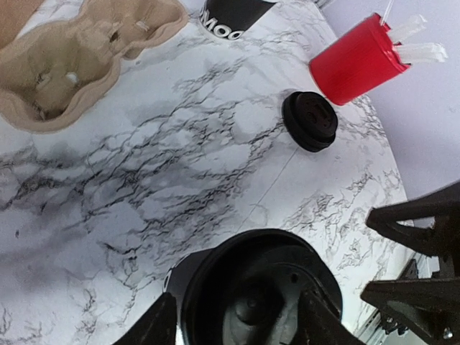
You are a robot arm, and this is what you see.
1. If this image were split down the middle into two tiles, which tile would lack the black lid at 309,115, left or right?
[A] right [B] left
B
2. If the red holder at 361,60 were pushed a little toward the left edge of the frame, would it get farther from the centre?
[A] yes [B] no
B
3. Hooking the red holder at 361,60 and towing it rightward across the picture would take it which way, away from the centre or toward the centre?
[A] toward the centre [B] away from the centre
B
4. Which way, left or right, is the wrong direction to pan the camera to centre the black lid at 309,115?
[A] right [B] left
B
